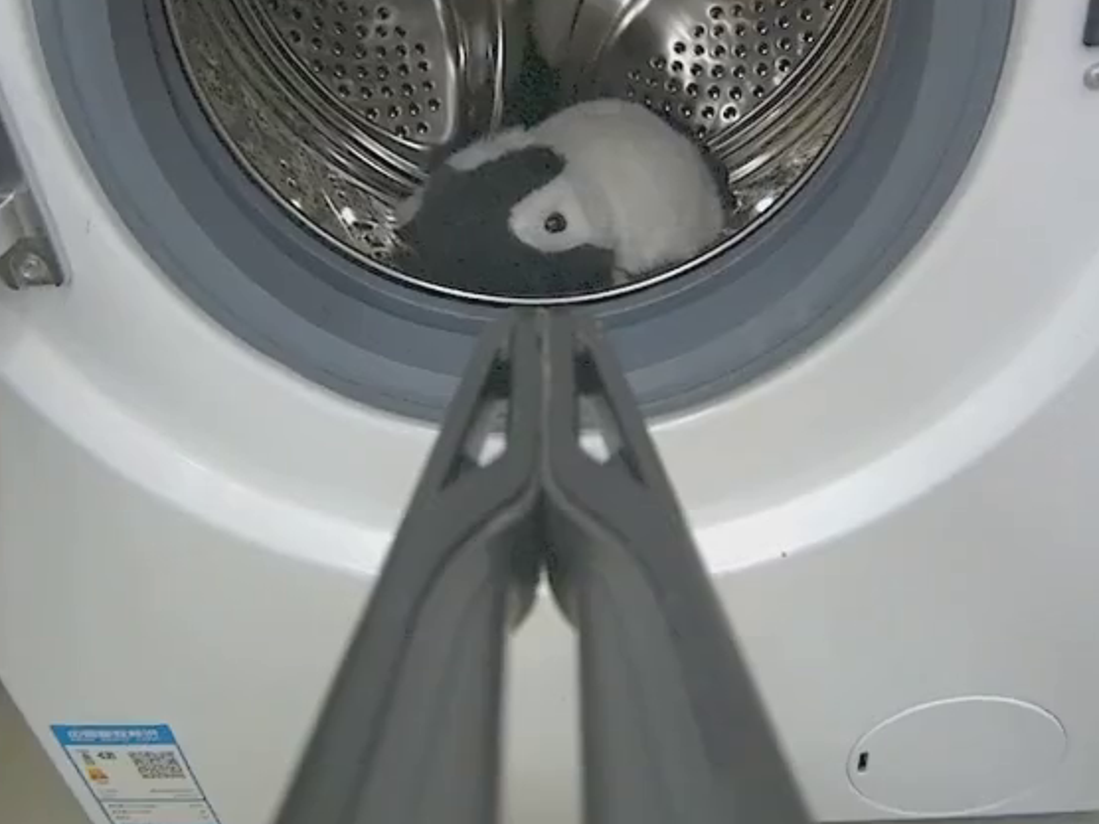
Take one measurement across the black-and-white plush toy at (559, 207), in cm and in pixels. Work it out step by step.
Actual span ≈ 15.7 cm
Opposite edges: (402, 261), (705, 158)
Span in the image = sqrt((705 - 402)^2 + (261 - 158)^2) = 320 px
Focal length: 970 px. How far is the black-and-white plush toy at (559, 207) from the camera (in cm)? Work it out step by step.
Depth = focal length * actual span / span in the image = 970 * 15.7 / 320 = 47.6 cm
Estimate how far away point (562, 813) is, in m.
0.549
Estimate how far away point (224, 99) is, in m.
0.422
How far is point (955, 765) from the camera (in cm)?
51.3
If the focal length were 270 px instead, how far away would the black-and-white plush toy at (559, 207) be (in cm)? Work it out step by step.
Depth = focal length * actual span / span in the image = 270 * 15.7 / 320 = 13.2 cm
